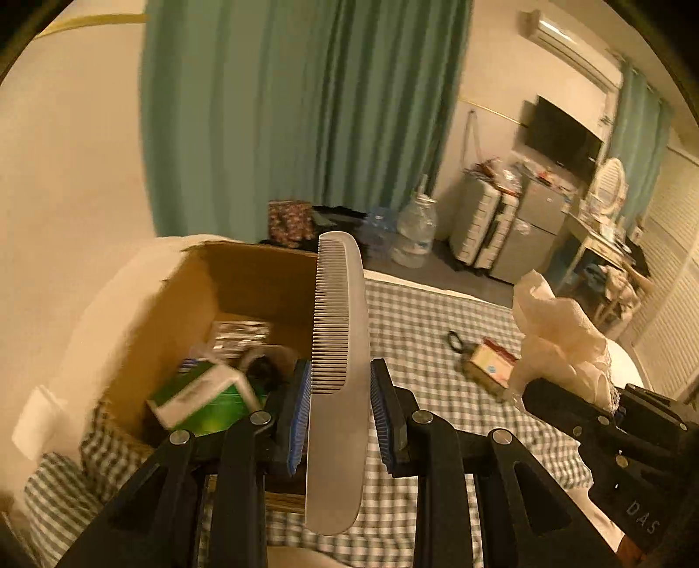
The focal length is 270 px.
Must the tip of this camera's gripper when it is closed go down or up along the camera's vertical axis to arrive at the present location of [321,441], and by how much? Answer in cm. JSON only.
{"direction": "down", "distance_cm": 2.4}

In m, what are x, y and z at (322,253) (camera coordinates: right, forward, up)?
(-0.009, 0.138, 0.024)

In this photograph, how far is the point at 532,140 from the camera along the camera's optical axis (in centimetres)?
128.4

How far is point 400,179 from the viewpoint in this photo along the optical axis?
183.8 cm

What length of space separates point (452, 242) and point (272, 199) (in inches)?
50.35

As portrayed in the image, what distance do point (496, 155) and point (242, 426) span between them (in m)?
2.113

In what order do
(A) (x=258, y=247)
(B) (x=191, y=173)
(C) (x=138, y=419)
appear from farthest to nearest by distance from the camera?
(B) (x=191, y=173), (A) (x=258, y=247), (C) (x=138, y=419)

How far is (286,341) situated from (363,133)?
180.8 centimetres

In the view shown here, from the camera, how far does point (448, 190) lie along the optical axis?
1.755 m

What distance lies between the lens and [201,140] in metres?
0.634

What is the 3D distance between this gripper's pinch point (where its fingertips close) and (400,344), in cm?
31.7

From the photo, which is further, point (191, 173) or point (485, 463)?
point (191, 173)

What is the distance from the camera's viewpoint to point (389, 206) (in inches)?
77.75

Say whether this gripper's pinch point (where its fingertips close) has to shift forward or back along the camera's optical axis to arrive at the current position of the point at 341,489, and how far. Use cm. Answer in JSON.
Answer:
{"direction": "back", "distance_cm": 3.9}

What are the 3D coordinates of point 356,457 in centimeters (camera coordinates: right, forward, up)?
(0.7, 9.6, -6.5)

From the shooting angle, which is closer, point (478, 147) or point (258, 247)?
point (258, 247)

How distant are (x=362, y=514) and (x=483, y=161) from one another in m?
2.062

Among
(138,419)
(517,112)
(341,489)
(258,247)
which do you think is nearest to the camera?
(341,489)

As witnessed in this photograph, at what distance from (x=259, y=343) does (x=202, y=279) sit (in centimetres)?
12.9

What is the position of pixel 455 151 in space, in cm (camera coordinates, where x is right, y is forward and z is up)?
(81.9, 156.6, 104.1)

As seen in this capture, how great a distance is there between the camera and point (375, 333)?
0.439 m

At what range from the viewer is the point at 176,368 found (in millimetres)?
304

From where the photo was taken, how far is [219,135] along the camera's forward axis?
0.700 meters

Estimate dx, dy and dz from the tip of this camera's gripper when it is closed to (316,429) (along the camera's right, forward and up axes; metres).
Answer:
(-0.009, -0.029, -0.019)

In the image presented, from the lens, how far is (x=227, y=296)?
401mm

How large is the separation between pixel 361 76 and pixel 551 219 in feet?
5.331

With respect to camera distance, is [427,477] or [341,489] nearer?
[427,477]
